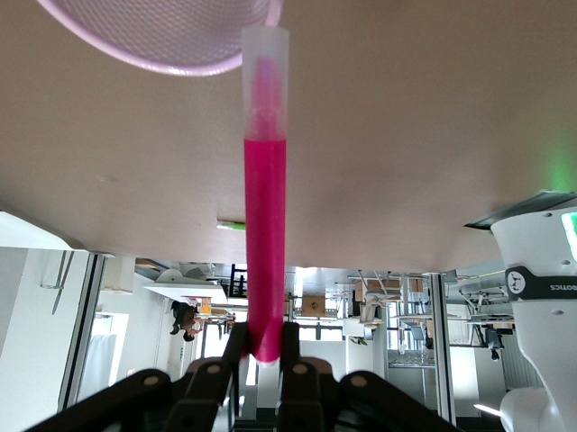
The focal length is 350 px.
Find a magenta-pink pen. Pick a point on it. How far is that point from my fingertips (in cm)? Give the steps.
Where the fingertips would meet: pixel (267, 344), depth ≈ 16.4 cm
Magenta-pink pen: pixel (265, 44), depth ≈ 9.7 cm
Ahead = object depth - fingertip depth = 9.7 - 16.4 = -6.7 cm
Right of the fingertips ≈ 0.4 cm
Down from the fingertips ≈ -10.8 cm
Distance = sqrt(ahead^2 + right^2 + down^2) = sqrt((-6.7)^2 + 0.4^2 + (-10.8)^2) = 12.7 cm
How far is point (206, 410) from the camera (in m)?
0.09
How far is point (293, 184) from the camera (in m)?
0.53
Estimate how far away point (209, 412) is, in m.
0.09
